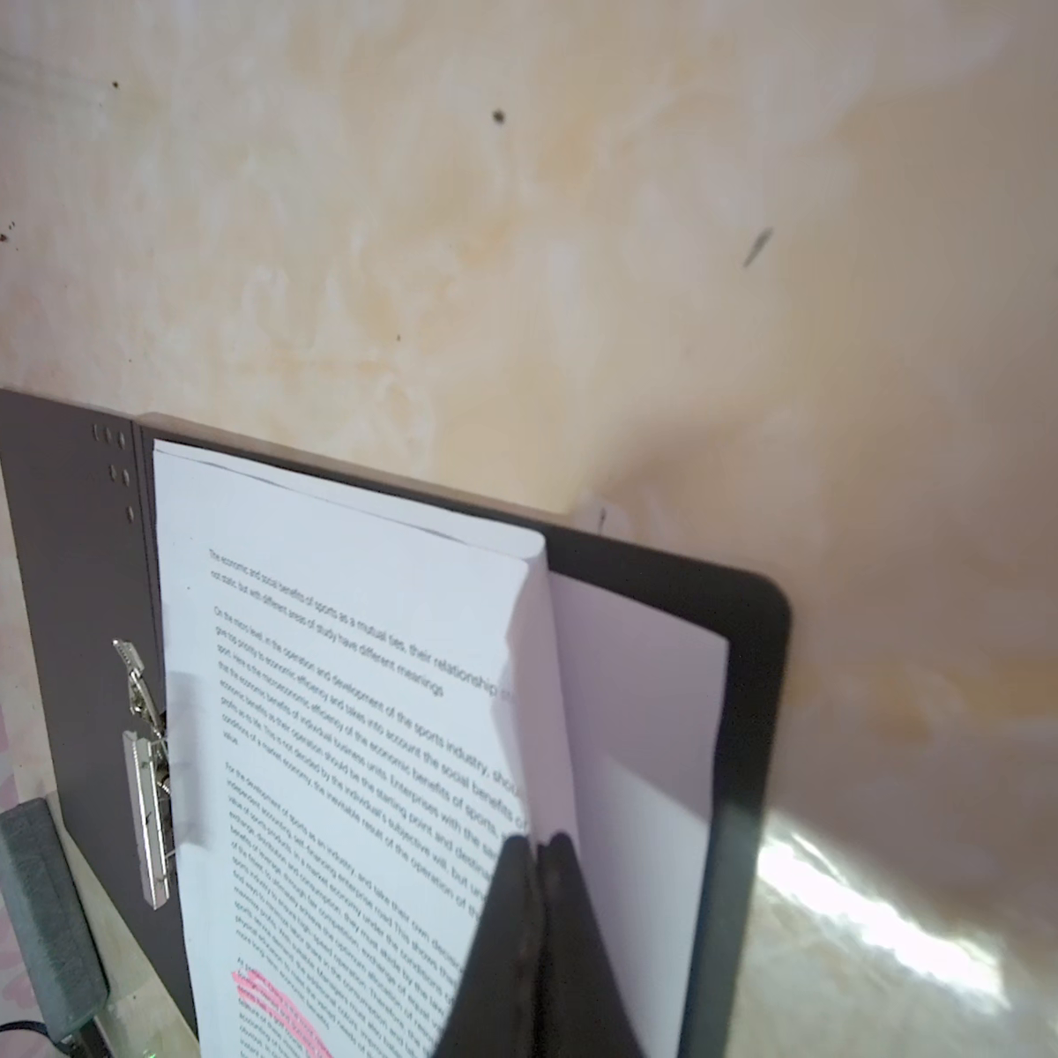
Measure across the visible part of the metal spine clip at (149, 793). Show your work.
True size ≈ 12.3 cm
Edge pixels: (136, 650), (160, 907)
Size in pixels = sqrt((160 - 136)^2 + (907 - 650)^2) = 258 px
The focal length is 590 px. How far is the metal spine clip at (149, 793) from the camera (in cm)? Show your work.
Depth = focal length * true size / size in pixels = 590 * 12.3 / 258 = 28.1 cm
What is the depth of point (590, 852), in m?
0.12
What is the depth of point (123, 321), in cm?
23.0
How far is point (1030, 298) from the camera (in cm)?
6.7
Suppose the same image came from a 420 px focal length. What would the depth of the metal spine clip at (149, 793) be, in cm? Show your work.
Depth = focal length * true size / size in pixels = 420 * 12.3 / 258 = 20.0 cm
